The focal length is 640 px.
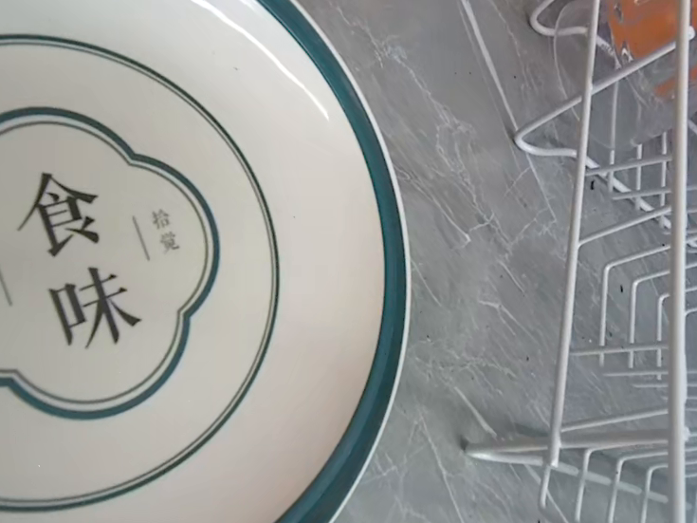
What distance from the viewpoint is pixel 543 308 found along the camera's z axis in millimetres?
324

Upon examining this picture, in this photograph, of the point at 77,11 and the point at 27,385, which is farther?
the point at 77,11

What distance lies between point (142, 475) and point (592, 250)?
0.871ft

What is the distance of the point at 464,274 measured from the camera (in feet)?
0.977

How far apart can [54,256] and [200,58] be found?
0.245 feet

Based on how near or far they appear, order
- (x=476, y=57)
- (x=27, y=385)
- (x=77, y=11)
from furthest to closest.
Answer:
(x=476, y=57), (x=77, y=11), (x=27, y=385)

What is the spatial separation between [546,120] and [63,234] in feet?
0.788

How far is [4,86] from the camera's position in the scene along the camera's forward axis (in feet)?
0.614

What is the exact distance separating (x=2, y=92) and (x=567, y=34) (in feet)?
0.945

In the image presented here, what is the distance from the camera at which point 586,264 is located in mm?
349

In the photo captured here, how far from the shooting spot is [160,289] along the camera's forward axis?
199 millimetres

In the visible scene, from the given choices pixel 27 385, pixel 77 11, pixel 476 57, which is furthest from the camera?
pixel 476 57

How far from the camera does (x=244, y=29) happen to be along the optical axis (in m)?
0.217

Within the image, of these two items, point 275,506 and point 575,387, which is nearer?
point 275,506

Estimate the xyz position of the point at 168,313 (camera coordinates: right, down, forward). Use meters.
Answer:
(-0.052, 0.014, 0.199)

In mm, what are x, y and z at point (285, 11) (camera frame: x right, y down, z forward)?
(-20, -80, 222)

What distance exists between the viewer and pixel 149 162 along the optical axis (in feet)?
0.666

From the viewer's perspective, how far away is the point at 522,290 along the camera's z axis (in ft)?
1.039

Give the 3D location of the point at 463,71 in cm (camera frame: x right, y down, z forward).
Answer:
(6.0, -9.1, 31.9)

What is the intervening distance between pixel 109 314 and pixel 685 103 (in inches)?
7.88

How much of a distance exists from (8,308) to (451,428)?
176 millimetres

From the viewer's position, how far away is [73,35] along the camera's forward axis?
198 mm
